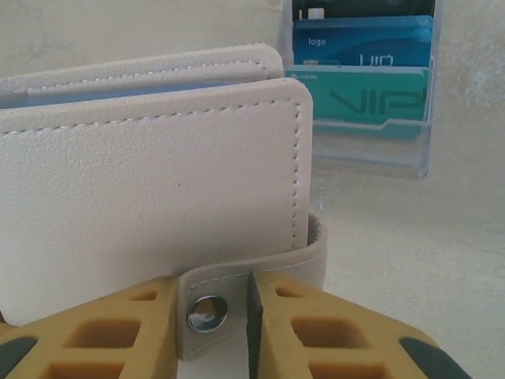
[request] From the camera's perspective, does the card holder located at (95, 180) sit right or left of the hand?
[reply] left
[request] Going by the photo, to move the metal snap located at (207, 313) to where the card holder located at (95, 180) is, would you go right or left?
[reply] left
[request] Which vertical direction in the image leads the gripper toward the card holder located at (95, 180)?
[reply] up
